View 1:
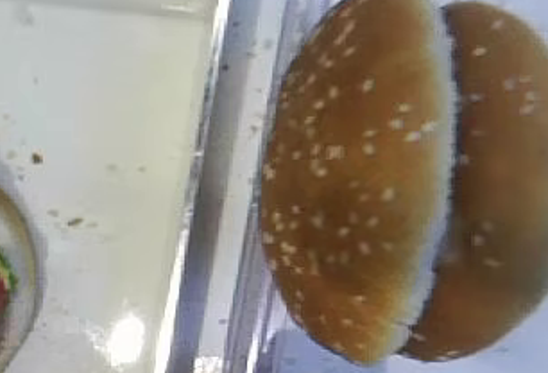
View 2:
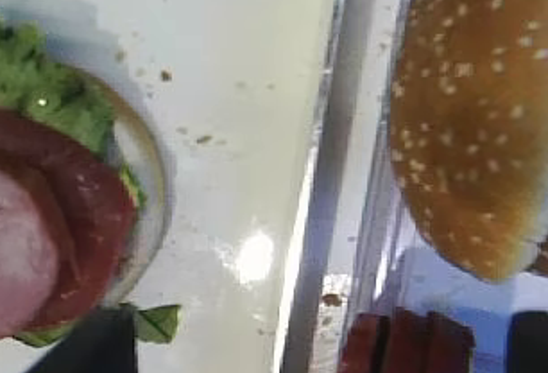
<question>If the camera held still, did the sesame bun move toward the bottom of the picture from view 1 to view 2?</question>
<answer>no</answer>
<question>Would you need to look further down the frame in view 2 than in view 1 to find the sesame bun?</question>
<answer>no</answer>
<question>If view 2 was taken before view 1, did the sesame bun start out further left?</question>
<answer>no</answer>
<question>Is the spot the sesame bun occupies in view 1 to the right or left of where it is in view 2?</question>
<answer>left</answer>
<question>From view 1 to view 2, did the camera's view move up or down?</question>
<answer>down</answer>
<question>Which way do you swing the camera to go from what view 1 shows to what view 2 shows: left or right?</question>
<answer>left</answer>
